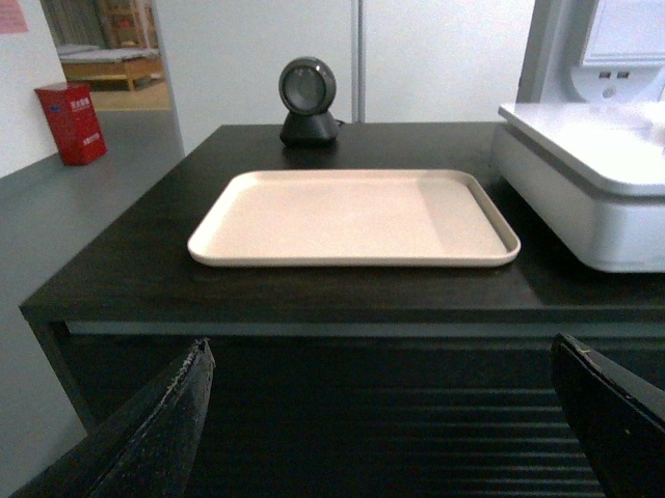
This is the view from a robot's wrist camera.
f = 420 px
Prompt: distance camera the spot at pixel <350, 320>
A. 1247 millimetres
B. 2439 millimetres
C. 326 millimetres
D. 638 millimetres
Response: C

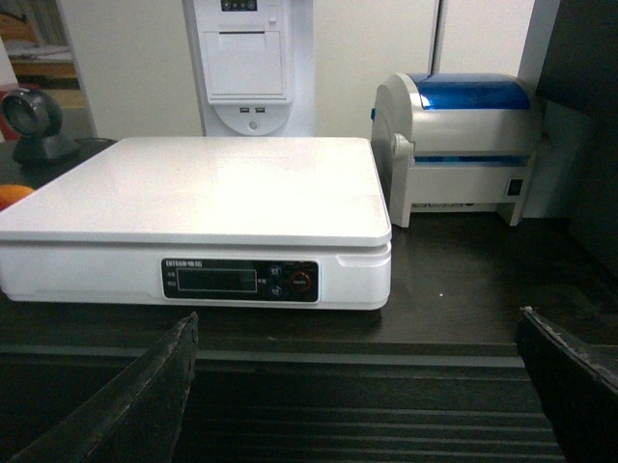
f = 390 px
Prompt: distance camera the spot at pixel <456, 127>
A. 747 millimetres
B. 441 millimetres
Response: B

